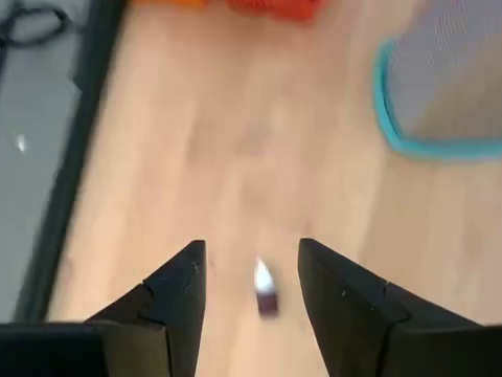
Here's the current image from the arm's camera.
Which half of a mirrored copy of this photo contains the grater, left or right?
Left
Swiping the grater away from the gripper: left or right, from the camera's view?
Right
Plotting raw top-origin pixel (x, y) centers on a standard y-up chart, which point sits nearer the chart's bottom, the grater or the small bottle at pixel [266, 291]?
The grater
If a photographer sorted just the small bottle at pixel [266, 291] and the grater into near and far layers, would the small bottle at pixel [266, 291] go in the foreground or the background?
The background
